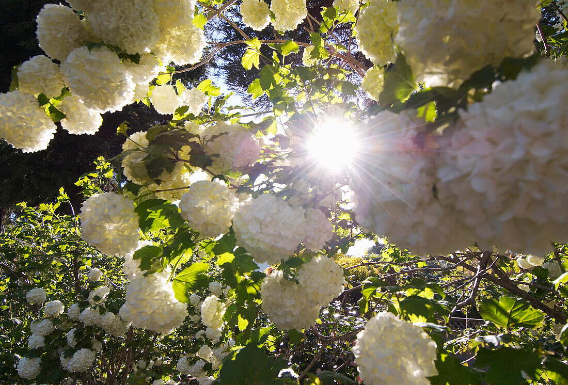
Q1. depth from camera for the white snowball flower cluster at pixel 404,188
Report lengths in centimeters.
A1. 18.5 centimeters

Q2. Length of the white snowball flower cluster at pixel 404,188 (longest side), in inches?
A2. 3.3 inches

